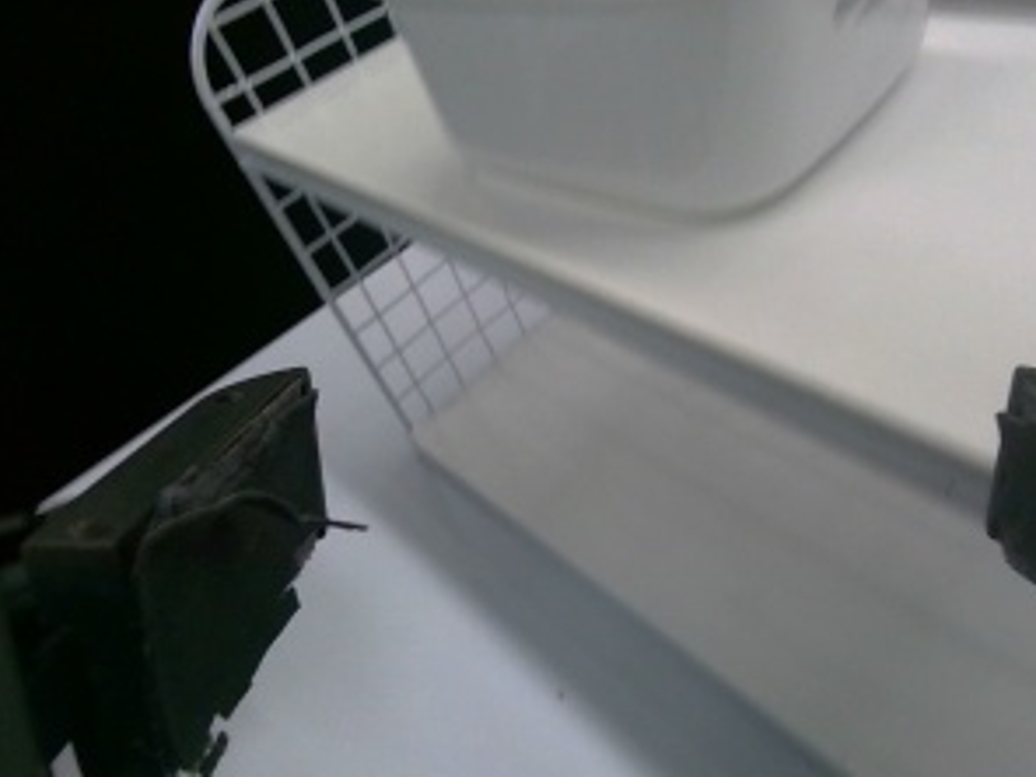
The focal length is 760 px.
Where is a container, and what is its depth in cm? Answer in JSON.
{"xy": [670, 57], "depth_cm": 14.7}
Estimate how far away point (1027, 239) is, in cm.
15.1
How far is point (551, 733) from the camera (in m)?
0.306
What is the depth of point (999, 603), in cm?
28.0
